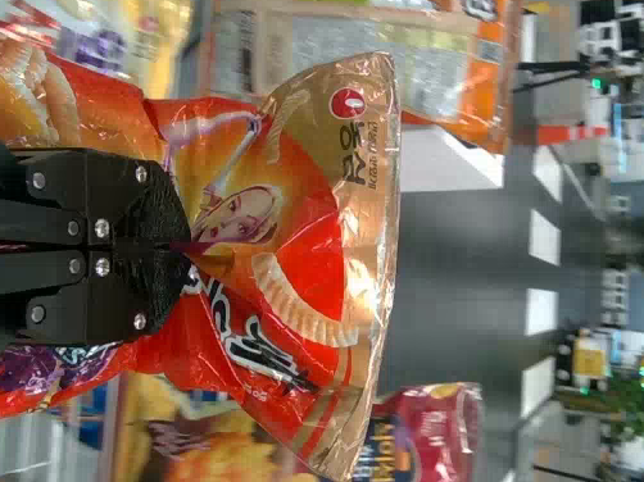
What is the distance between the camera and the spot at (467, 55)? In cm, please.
31.9 cm

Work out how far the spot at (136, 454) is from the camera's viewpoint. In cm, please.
31.3 cm

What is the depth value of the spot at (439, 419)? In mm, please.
327 mm

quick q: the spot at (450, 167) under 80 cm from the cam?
No

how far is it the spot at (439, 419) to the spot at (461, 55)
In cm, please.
23.8 cm

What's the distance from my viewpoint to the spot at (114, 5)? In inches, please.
19.5 in

